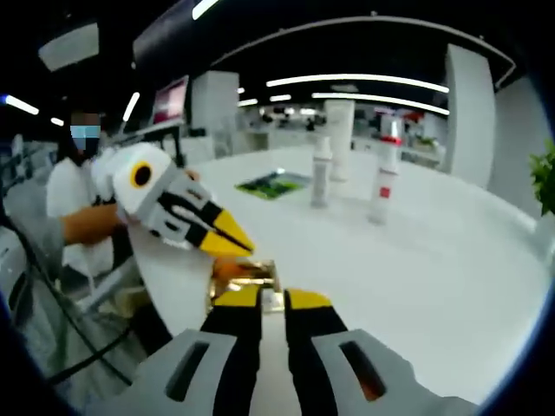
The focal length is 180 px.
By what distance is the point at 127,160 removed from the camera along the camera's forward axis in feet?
0.423

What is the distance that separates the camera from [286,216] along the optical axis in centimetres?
29.3

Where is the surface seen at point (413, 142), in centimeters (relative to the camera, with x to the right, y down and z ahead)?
(272.6, -129.8, 272.4)

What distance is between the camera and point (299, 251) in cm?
21.4

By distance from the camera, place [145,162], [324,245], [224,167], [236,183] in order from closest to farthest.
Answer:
1. [145,162]
2. [324,245]
3. [236,183]
4. [224,167]

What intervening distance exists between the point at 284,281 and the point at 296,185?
275 mm

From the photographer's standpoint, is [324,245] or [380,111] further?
[380,111]

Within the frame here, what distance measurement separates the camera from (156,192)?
17.6cm

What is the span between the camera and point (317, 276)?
178 mm

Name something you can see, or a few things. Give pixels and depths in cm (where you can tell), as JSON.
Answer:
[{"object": "seated person", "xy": [82, 198]}, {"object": "green leaflet", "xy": [274, 183], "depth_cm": 42.7}, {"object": "sachet", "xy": [244, 276], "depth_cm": 17.3}, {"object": "red cap", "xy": [390, 139], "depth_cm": 24.5}]

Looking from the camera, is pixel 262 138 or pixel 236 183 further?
pixel 262 138

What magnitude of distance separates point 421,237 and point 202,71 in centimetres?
513.4

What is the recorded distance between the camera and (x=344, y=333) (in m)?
0.061

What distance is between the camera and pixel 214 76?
3.393 metres

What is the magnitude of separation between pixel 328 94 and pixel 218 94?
2.783m

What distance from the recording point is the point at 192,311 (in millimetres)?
134

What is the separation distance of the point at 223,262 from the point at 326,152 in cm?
21.3

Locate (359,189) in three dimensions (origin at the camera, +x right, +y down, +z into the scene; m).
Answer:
(0.201, -0.045, 0.408)
